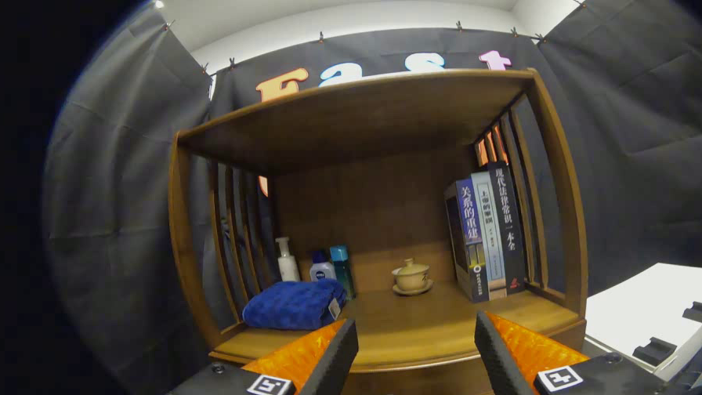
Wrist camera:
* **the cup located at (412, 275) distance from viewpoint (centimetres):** 51.7
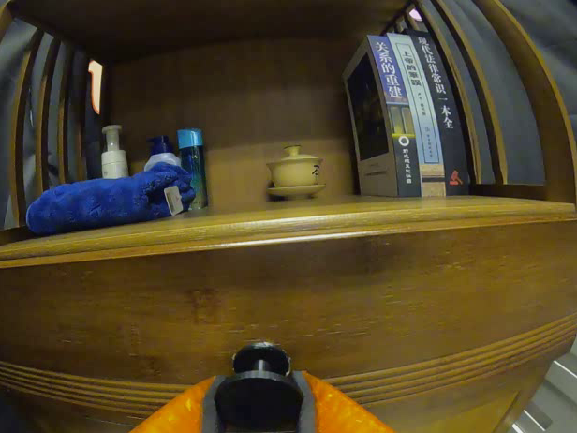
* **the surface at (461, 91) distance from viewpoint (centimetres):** 33.1
